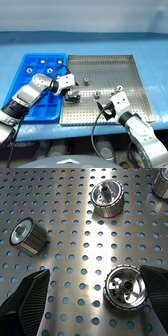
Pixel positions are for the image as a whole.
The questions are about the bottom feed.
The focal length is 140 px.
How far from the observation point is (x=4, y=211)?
0.188 m

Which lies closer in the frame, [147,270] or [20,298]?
[20,298]

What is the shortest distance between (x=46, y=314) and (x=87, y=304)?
0.041 meters

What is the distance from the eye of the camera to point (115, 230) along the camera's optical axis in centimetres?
15.4

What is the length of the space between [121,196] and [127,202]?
2.5 cm

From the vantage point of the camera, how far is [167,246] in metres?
0.140

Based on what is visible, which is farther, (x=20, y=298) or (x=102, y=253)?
(x=102, y=253)

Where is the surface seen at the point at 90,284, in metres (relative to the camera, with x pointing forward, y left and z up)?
(0.136, -0.006, -0.033)

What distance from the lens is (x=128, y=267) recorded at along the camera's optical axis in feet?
0.387

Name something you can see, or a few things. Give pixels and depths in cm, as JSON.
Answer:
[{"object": "metal rollers", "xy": [124, 287], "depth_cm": 10.9}]

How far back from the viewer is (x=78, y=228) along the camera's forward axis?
6.37 inches

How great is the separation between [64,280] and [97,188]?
0.109 metres

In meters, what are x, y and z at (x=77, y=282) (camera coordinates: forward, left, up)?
(0.138, 0.006, -0.031)

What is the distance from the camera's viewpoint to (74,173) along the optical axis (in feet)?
0.644

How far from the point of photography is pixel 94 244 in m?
0.152

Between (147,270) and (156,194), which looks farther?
(156,194)

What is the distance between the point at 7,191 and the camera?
0.202 meters

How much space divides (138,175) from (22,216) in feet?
0.525
